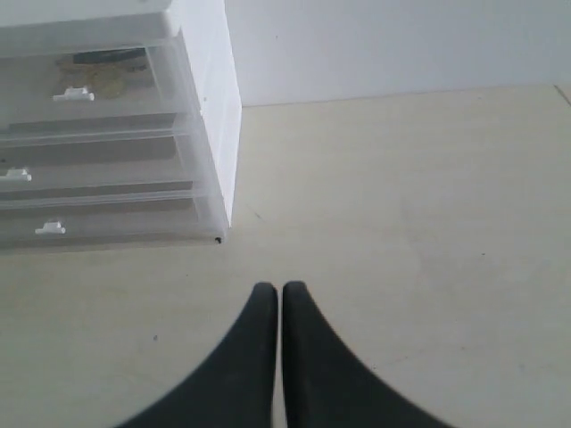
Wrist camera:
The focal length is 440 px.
Which is further into the scene, the keys @ (103, 75) or point (126, 327)?
point (126, 327)
Calculate the distance from point (526, 311) to the keys @ (103, 75). [mm] A rough figure will do. Digits only.
400
Tell me the distance from the camera to point (526, 311). [mm] A rough figure will do. Digits only.
383
From this vantage point, how far off is point (194, 157), in mm? A rough figure will do. Digits only.
396
What's the range from the camera to point (183, 80), in mm? A rough figure will do. Digits only.
341
Estimate how far from the lens point (294, 368) is. [mm] A rough figure will do. Digits only.
81
